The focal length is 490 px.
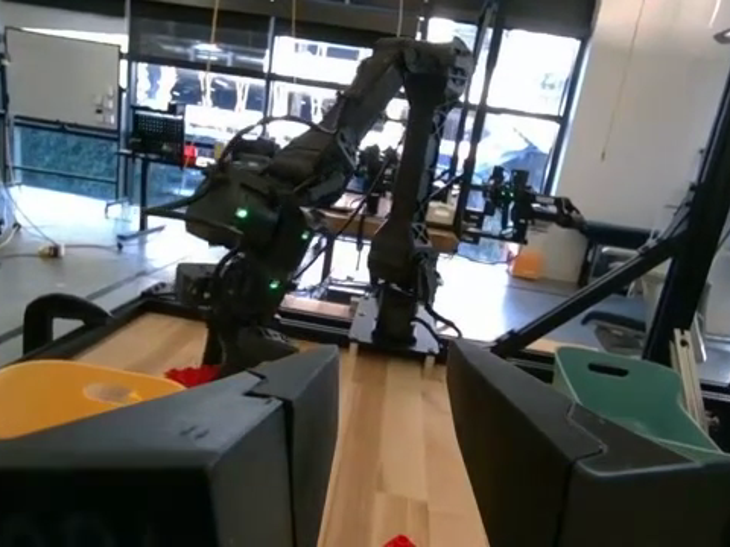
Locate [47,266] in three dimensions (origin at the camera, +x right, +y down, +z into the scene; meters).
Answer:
(-2.135, -0.046, 3.212)

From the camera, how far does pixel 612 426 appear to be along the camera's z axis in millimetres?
68

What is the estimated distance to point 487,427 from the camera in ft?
0.268

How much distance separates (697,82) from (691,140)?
0.474 metres

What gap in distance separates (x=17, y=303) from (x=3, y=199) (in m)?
1.976

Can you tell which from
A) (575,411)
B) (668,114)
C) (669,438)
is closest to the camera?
(575,411)

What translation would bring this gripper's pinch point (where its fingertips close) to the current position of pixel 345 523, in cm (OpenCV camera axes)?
(-2.1, 17.1, 26.2)

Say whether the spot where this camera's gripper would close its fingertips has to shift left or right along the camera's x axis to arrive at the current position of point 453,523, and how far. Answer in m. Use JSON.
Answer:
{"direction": "right", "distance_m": 0.065}

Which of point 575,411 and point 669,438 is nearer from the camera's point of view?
point 575,411

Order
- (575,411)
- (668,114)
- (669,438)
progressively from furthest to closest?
(668,114) → (669,438) → (575,411)

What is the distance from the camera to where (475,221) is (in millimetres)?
2271

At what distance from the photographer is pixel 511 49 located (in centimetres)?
454.1

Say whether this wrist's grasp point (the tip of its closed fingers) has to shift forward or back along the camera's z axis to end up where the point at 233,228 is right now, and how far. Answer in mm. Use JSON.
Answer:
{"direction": "forward", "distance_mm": 325}

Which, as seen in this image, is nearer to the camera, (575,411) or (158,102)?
(575,411)

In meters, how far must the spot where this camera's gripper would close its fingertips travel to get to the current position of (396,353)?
0.589

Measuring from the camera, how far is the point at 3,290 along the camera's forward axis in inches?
106.61

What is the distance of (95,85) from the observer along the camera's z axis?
4.332 m

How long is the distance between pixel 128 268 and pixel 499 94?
356.3cm

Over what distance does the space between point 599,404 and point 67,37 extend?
16.991 feet

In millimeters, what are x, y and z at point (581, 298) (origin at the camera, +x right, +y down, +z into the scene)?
(288, 34, 665)

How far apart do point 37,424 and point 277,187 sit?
27.9 cm

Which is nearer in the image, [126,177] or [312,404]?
[312,404]

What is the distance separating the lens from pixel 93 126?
14.432 ft

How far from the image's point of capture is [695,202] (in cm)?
62.5

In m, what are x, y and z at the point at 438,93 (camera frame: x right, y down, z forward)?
(0.090, -0.222, 0.611)

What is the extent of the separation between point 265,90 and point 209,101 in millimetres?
513

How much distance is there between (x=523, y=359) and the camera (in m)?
0.714
